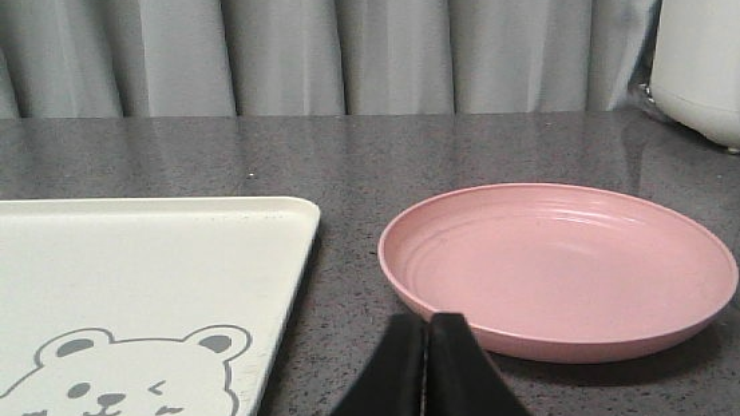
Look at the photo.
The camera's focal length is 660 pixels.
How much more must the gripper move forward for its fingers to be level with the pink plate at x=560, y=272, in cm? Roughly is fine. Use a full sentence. The pink plate at x=560, y=272 lies ahead of the gripper tips, along the gripper axis, by 25 cm.
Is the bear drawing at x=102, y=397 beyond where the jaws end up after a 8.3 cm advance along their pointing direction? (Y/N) Y
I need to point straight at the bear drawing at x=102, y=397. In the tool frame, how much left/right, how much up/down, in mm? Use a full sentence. The alignment correction needed for the bear drawing at x=102, y=397 in the gripper's frame is 142 mm left and 119 mm down.
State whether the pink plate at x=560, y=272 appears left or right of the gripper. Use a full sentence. In the photo, the pink plate at x=560, y=272 is found to the right of the gripper.
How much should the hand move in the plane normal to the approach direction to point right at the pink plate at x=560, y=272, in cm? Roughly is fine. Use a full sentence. In the tool frame, pointing the fingers straight at the pink plate at x=560, y=272 calls for a shift of 8 cm right and 11 cm down.
